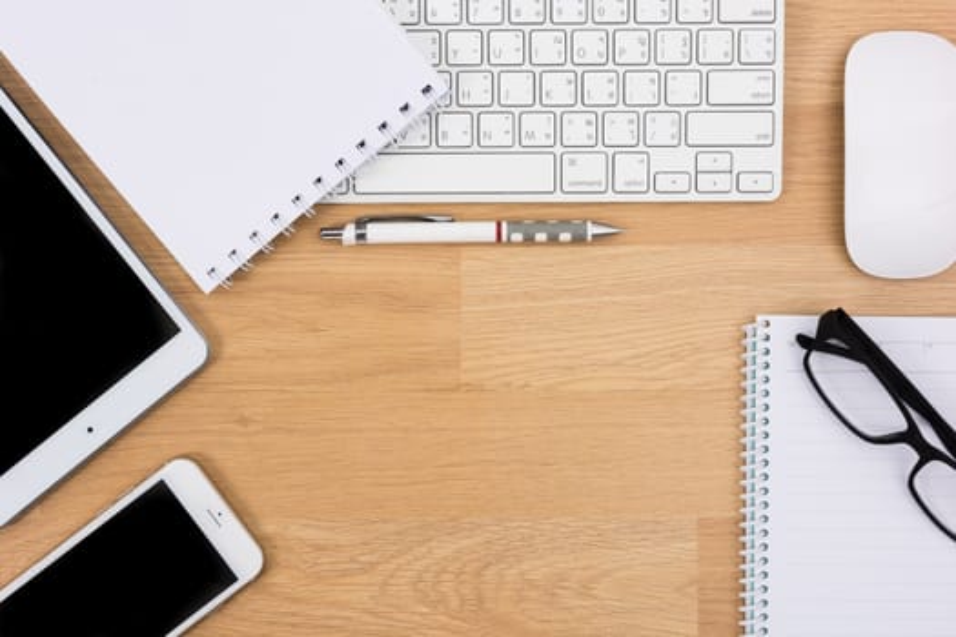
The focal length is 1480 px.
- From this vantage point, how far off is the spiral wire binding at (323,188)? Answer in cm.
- The depth of the spiral wire binding at (323,188) is 66 cm.
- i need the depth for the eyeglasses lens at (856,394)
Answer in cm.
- Seen from the camera, the eyeglasses lens at (856,394) lies at a depth of 67 cm.
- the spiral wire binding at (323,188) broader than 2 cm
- no
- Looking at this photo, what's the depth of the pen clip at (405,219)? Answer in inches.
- The estimated depth of the pen clip at (405,219) from the camera is 26 in.
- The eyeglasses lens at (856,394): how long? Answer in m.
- The overall length of the eyeglasses lens at (856,394) works out to 0.05 m.
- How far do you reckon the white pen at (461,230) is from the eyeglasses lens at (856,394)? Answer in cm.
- The white pen at (461,230) and the eyeglasses lens at (856,394) sit about 19 cm from each other.
